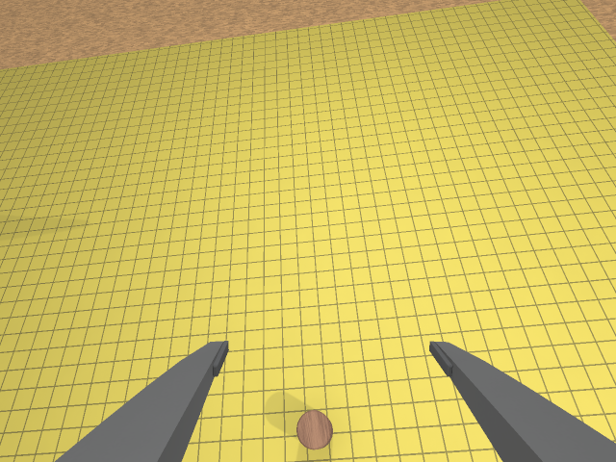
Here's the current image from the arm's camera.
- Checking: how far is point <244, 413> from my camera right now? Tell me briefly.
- 413 mm or so.
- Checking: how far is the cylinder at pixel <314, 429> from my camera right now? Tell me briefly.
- 358 mm or so.
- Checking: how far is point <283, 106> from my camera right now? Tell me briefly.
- 671 mm or so.
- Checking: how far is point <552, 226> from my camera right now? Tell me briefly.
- 491 mm or so.
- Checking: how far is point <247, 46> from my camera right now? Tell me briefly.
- 780 mm or so.
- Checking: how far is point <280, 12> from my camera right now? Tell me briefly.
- 2407 mm or so.
